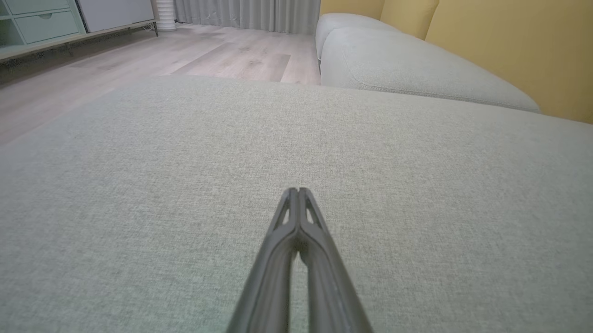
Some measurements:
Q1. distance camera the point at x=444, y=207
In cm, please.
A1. Approx. 17.9 cm.

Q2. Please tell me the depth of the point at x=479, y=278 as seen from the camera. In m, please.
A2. Approx. 0.141 m.

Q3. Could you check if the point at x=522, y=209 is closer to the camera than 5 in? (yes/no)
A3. No.

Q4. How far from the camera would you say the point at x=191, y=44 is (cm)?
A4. Approx. 218.0 cm.

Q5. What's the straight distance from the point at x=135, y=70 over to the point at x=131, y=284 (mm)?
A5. Approx. 1855 mm.

